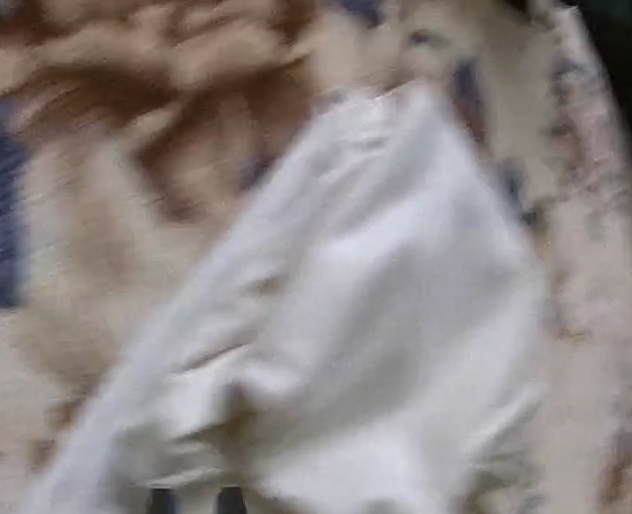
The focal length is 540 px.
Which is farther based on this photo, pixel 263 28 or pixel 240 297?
pixel 263 28

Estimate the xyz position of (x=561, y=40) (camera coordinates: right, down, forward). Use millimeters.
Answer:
(247, -216, 460)

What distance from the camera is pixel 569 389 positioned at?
354 mm

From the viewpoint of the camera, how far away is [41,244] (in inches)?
5.20

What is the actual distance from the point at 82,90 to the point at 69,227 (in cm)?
4.4

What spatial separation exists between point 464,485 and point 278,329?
99 mm

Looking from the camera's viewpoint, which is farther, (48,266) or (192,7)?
(192,7)

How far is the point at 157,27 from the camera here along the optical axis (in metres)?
0.167

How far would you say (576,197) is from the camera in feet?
1.339

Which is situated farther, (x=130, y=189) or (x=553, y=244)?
(x=553, y=244)

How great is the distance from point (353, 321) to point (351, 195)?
0.148 feet

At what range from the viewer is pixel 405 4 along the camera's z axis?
0.903ft

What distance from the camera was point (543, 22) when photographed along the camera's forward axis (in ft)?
1.430

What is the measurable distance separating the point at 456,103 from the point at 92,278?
0.226 meters

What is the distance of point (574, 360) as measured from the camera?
1.189 ft

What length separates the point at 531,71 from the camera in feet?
1.268

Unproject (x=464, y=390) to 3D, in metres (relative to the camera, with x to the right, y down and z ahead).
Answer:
(0.059, 0.048, 0.199)

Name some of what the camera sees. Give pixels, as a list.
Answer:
- white garment (361, 308)
